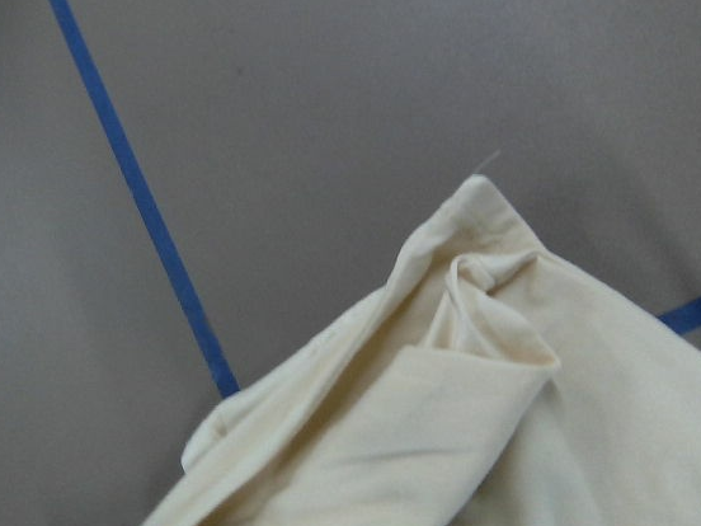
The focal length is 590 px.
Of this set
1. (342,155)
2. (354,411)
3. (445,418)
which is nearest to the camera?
(445,418)

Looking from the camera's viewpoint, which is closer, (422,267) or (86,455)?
(422,267)

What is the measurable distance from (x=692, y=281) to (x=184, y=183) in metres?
0.219

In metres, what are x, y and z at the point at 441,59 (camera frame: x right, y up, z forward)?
(0.039, 0.087, 0.250)

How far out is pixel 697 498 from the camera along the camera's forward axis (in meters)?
0.209

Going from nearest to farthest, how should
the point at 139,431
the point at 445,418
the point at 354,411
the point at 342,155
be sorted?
the point at 445,418
the point at 354,411
the point at 342,155
the point at 139,431

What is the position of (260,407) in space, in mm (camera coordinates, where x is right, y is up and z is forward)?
(-37, -60, 243)

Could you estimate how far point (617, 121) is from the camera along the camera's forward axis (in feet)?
0.758

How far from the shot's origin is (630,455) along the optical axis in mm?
215

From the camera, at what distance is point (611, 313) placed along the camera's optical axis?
21.8 centimetres

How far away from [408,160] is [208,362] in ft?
0.425

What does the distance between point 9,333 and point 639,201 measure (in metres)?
0.306

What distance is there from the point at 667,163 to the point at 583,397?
9.4 centimetres

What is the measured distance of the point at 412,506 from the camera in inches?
8.09

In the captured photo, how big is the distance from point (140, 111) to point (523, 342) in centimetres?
21.1

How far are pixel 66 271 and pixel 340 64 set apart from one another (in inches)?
6.80

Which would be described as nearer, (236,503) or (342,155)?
(236,503)

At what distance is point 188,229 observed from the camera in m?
0.279

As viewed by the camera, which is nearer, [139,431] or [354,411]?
[354,411]

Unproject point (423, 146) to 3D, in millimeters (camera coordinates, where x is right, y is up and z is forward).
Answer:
(31, 49, 250)

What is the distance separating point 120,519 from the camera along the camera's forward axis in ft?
0.921

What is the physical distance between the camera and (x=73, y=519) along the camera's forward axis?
0.945ft

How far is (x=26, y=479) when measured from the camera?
0.297 meters
